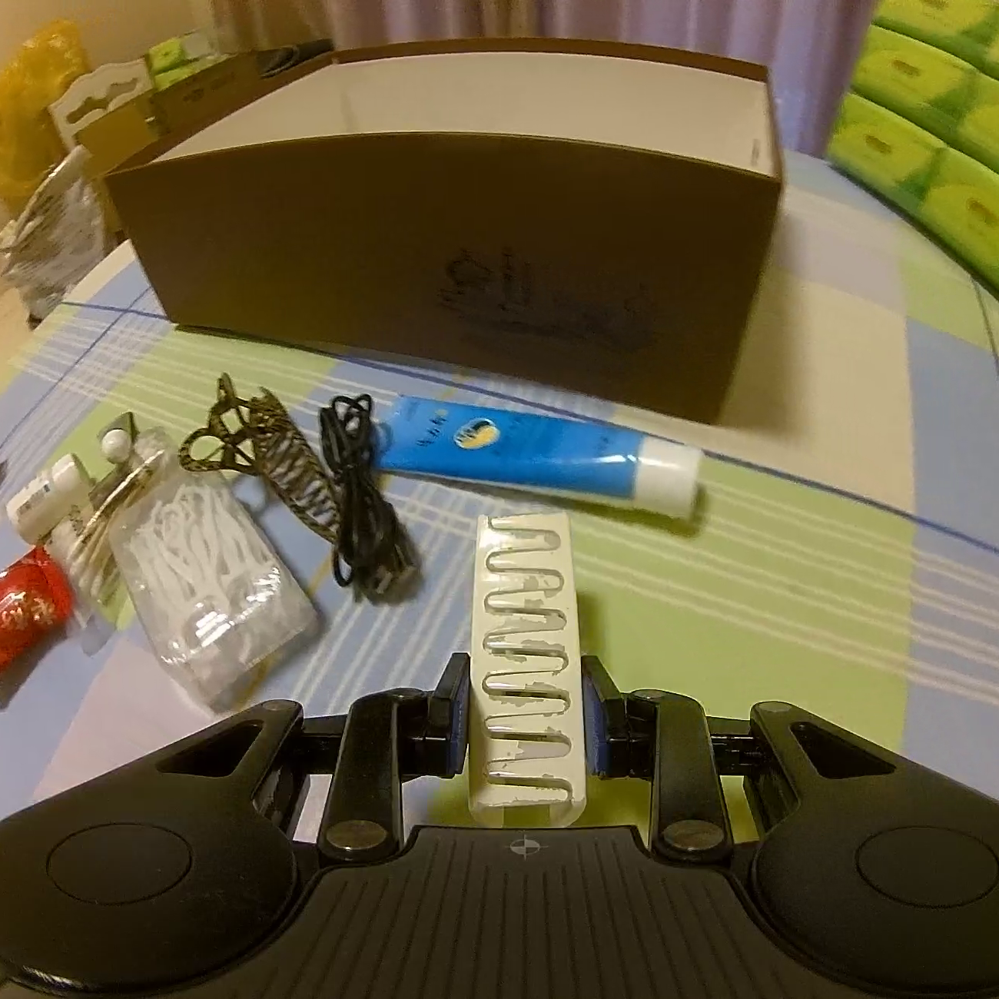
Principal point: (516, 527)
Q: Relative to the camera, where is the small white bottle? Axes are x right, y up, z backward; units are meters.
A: (-0.226, 0.022, -0.214)
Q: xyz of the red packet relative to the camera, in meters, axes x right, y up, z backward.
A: (-0.209, -0.027, -0.182)
